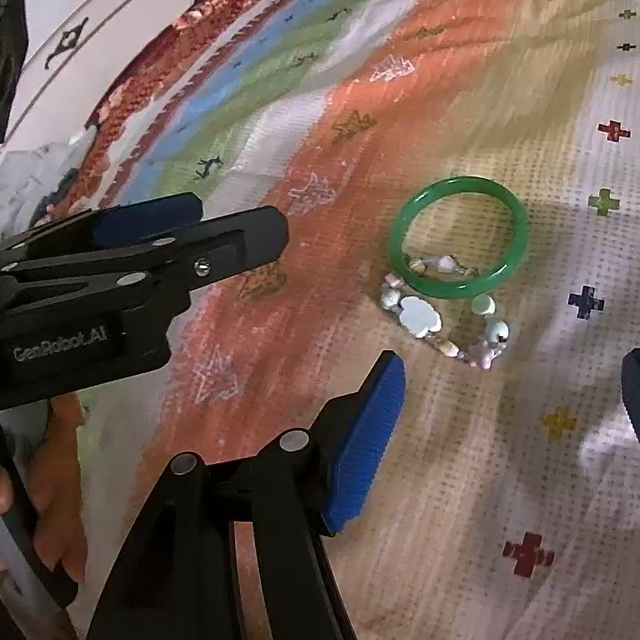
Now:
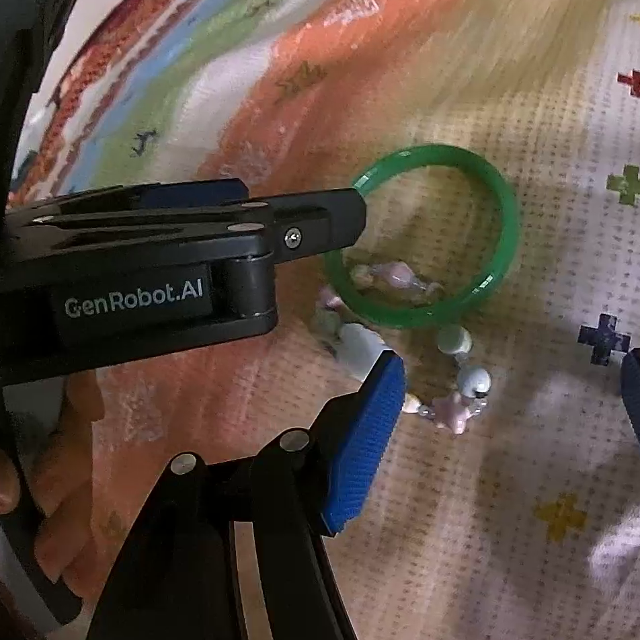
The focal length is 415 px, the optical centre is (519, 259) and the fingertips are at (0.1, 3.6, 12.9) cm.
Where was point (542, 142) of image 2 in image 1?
[543, 174]
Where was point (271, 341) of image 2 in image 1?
[344, 312]
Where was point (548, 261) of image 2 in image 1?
[548, 253]
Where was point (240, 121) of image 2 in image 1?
[303, 155]
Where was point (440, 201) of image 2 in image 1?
[472, 215]
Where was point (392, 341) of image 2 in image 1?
[439, 308]
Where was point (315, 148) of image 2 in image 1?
[373, 178]
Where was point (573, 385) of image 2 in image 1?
[565, 332]
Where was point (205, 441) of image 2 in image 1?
[281, 392]
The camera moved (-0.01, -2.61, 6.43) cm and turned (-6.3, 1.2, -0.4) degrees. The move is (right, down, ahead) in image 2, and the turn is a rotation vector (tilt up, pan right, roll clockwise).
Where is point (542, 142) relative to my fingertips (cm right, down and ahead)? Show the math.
Match in image 1: (543, 174)
Lens distortion: too large to triangulate
Estimated depth: about 15.9 cm
Right of the camera = (x - centre x) * depth / focal length = (542 - 519) * 15.9 / 415 = 0.9 cm
Down from the camera = (y - centre y) * depth / focal length = (142 - 259) * 15.9 / 415 = -4.5 cm
From the fingertips = (right, down, depth) - fingertips = (0.9, -4.5, 15.9) - (0.1, 3.6, 12.9) = (0.8, -8.1, 3.0) cm
Between the fingers? no
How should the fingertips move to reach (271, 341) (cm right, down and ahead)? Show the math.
Match in image 1: (344, 312)
Lens distortion: too large to triangulate
Estimated depth: about 13.7 cm
Right of the camera: about -9.6 cm
Down from the camera: about 3.1 cm
From the fingertips = (right, down, depth) - fingertips = (-9.6, 3.1, 13.7) - (0.1, 3.6, 12.9) = (-9.7, -0.5, 0.8) cm
Between the fingers? no
